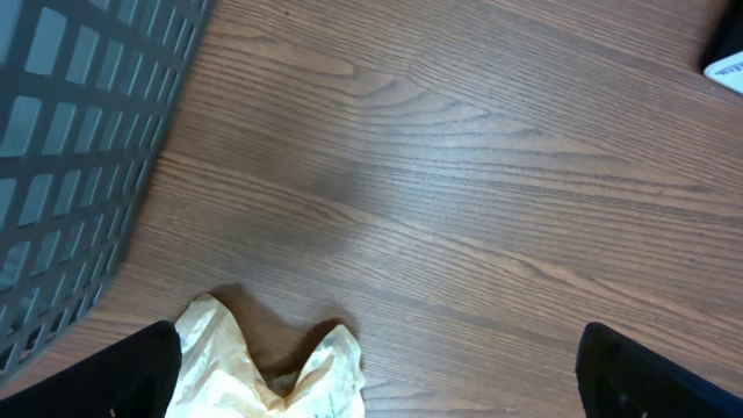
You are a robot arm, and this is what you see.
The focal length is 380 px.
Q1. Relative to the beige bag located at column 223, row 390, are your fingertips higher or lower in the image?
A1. Higher.

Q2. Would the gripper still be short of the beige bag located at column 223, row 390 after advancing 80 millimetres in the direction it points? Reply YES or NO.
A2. YES.

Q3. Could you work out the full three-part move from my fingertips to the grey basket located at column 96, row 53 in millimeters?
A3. Left by 136 millimetres, up by 60 millimetres, forward by 127 millimetres.

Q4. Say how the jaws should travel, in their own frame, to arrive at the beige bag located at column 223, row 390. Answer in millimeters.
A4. Left by 125 millimetres, down by 199 millimetres, forward by 142 millimetres.

